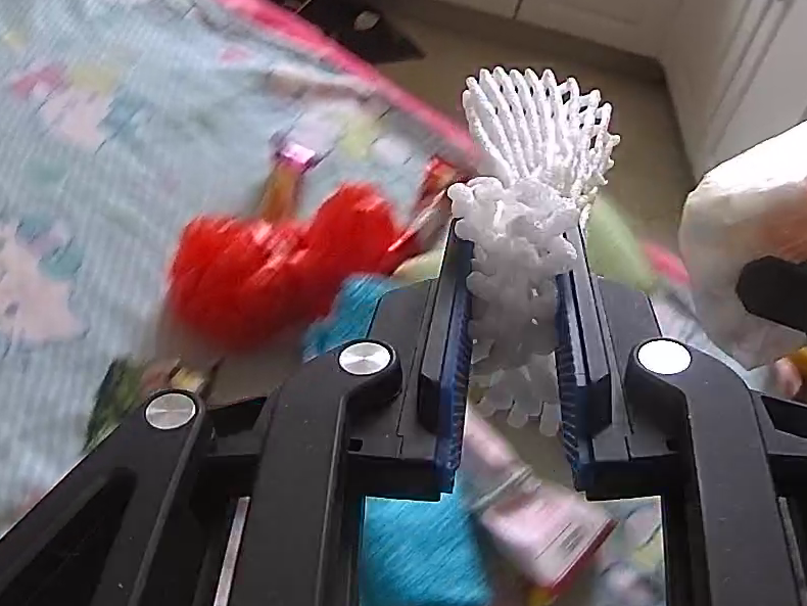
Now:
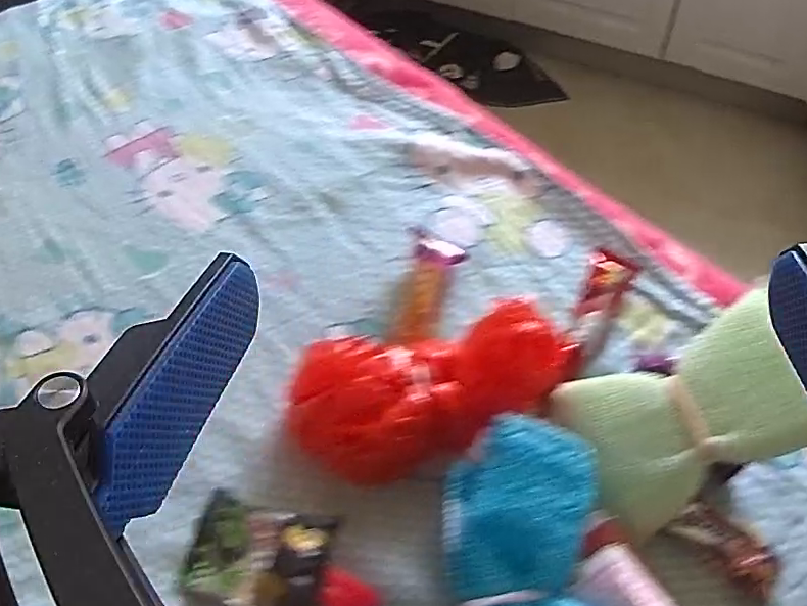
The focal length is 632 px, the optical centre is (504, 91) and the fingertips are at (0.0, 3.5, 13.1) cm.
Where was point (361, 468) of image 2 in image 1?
[231, 328]
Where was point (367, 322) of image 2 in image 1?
[235, 215]
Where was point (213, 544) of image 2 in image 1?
[111, 408]
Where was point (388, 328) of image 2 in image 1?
[252, 217]
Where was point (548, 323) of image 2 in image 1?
[388, 206]
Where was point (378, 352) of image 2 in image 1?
[242, 228]
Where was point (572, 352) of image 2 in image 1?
[410, 237]
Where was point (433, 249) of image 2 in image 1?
[291, 157]
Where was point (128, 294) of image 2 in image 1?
[29, 204]
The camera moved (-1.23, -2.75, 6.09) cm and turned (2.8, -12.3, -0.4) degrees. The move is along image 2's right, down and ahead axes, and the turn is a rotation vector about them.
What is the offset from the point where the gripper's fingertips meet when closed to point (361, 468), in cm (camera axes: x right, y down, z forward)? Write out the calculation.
Same point in image 1: (231, 328)
Lens distortion: too large to triangulate
Estimated depth ≈ 21.8 cm
Right of the camera ≈ -5.8 cm
Down from the camera ≈ 15.3 cm
Offset = (right, down, depth) - fingertips = (-5.8, 15.3, 21.8) - (0.0, 3.5, 13.1) = (-5.8, 11.8, 8.7) cm
Is that point where the fingertips would close? no
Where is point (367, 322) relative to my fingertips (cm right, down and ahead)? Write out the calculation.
Same point in image 1: (235, 215)
Lens distortion: large, but it has little effect on this depth
With the camera's turn undone = (235, 215) rotated by (-2.8, 12.3, 0.4) degrees = (381, 237)
Shift in y = 237 - 322 = -85 px
Pixels from centre = 237 - 91 = 146 px
Depth = (focal length × move down - pixels from centre × move ahead) / shift = (632 × (-2.75) - 146 × 6.09) / (-85) = (-1738 - 889.14) / (-85) = -2627.14 / (-85) = 30.9 cm
Right of the camera ≈ -7.2 cm
Down from the camera ≈ 12.1 cm
Offset = (right, down, depth) - fingertips = (-7.2, 12.1, 30.9) - (0.0, 3.5, 13.1) = (-7.2, 8.6, 17.8) cm
Is that point where the fingertips would close? no
